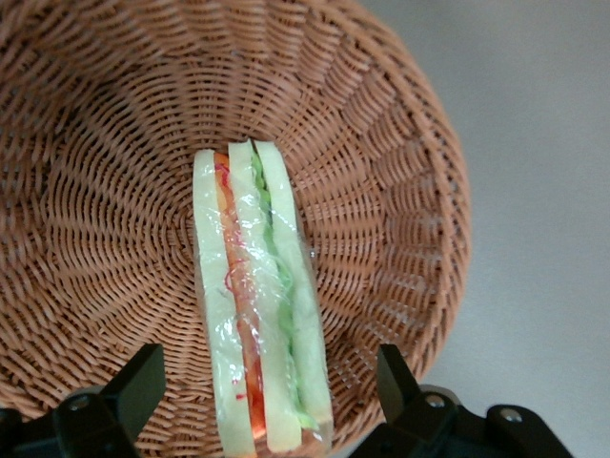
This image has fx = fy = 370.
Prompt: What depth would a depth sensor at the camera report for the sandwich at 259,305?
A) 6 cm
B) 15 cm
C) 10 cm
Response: B

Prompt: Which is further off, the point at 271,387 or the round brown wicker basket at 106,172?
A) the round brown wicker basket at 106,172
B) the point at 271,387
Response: A

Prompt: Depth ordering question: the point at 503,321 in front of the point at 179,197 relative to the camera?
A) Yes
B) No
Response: B

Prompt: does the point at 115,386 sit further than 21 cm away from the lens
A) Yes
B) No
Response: B

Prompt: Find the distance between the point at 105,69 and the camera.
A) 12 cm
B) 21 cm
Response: B

